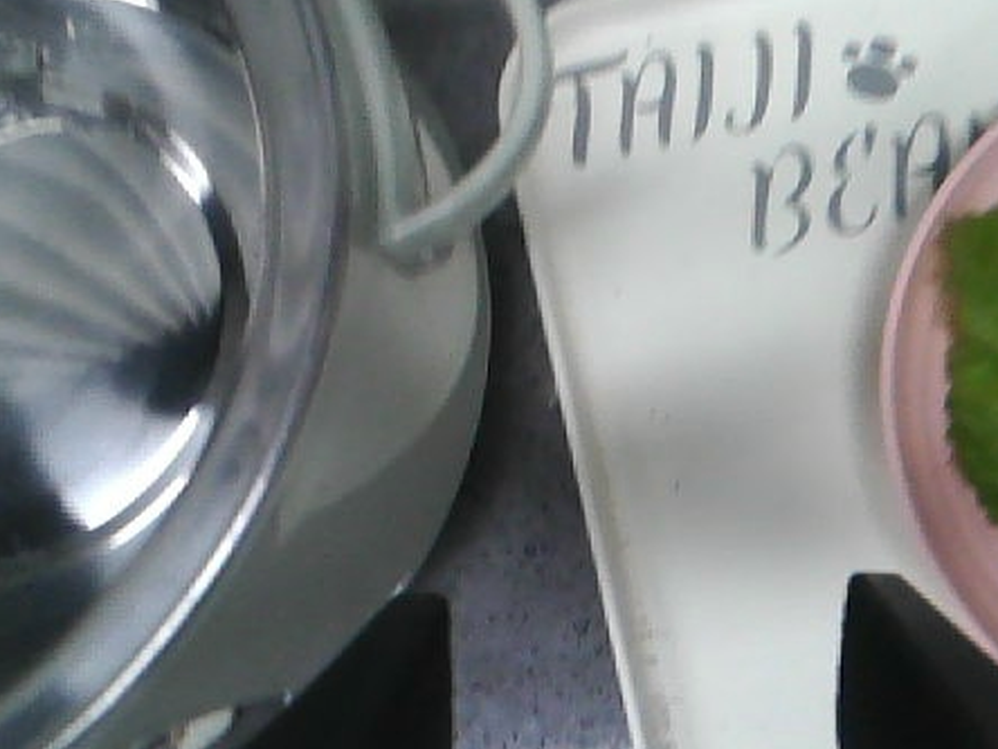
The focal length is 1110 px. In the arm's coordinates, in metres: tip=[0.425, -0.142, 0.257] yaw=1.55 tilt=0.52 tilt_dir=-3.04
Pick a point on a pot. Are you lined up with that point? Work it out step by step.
Pot: at (219, 277)
Where the gripper would land: (670, 578)
Gap right in the image ≈ -0.122 m
Gap up in the image ≈ 0.079 m
Image right, in the arm's axes = (cos(yaw), sin(yaw)) = (cos(1.55), sin(1.55)) = (0.021, 1.000)
Image up, in the arm's axes = (-sin(yaw), cos(yaw)) = (-1.000, 0.021)
Move = gap right × image right + gap up × image up = -0.122 × (0.021, 1.000) + 0.079 × (-1.000, 0.021) = (-0.082, -0.120) m
Goal = tip + move = (0.425, -0.142) + (-0.082, -0.120) = (0.343, -0.262) m
Length of the move = √((-0.082)² + (-0.120)²) = 0.145 m
Lined up (within 0.02 m)? 0.145 ≥ 0.02, so no
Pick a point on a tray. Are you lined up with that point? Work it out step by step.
Tray: at (763, 115)
Where the gripper would land: (670, 578)
Gap right in the image ≈ 0.026 m
Gap up in the image ≈ 0.132 m
Image right, in the arm's axes = (cos(yaw), sin(yaw)) = (cos(1.55), sin(1.55)) = (0.021, 1.000)
Image up, in the arm's axes = (-sin(yaw), cos(yaw)) = (-1.000, 0.021)
Move = gap right × image right + gap up × image up = 0.026 × (0.021, 1.000) + 0.132 × (-1.000, 0.021) = (-0.131, 0.029) m
Goal = tip + move = (0.425, -0.142) + (-0.131, 0.029) = (0.294, -0.113) m
Length of the move = √((-0.131)² + 0.029²) = 0.134 m
Lined up (within 0.02 m)? 0.134 ≥ 0.02, so no
